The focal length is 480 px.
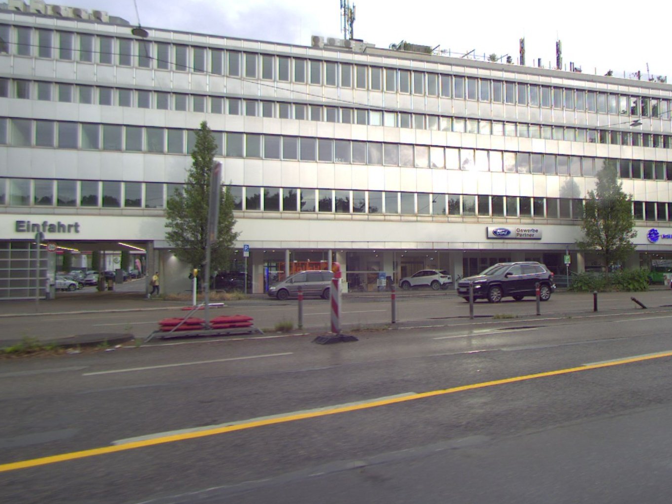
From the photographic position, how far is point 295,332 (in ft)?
32.5

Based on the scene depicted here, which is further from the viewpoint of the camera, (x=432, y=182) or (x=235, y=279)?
(x=432, y=182)

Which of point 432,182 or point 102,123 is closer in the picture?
point 102,123

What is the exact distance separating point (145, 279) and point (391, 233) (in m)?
16.7

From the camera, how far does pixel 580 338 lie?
859 centimetres

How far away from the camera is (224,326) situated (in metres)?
10.2

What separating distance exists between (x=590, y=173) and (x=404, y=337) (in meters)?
37.1

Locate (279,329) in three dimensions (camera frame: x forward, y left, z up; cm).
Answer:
(1015, 115, -154)

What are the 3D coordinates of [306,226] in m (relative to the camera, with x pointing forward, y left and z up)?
(33.99, 2.03, 1.73)

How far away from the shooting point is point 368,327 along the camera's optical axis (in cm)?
1037

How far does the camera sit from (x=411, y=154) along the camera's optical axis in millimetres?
36221

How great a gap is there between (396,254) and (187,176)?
22.6 meters

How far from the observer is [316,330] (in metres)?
9.42

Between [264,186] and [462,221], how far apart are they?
49.3ft

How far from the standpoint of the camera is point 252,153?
33.7 metres

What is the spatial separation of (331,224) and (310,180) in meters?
3.24

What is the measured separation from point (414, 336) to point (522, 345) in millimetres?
1975

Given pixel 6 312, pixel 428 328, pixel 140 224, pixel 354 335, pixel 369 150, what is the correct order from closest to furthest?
pixel 354 335, pixel 428 328, pixel 6 312, pixel 140 224, pixel 369 150

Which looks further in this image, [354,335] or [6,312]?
[6,312]

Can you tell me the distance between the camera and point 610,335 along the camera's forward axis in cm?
898

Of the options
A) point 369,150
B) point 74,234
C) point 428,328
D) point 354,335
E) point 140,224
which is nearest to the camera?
point 354,335

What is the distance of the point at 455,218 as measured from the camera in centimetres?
3645

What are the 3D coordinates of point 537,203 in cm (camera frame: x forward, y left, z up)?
(4655, -1988, 465)
